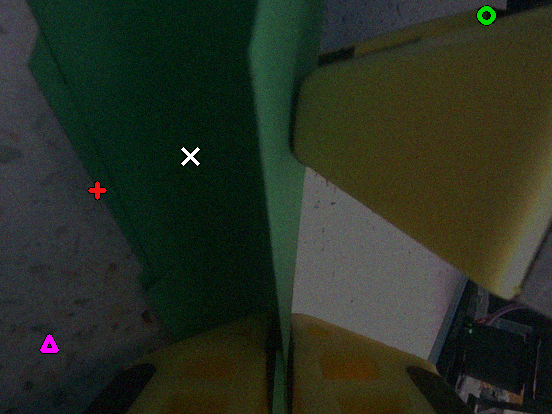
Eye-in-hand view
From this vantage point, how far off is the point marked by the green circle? 0.091m
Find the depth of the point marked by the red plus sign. 0.063m
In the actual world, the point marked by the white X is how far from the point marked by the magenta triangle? 0.044m
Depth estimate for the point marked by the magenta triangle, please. 0.060m
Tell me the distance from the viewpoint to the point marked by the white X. 0.072m
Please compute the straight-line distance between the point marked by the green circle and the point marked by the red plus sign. 0.107m
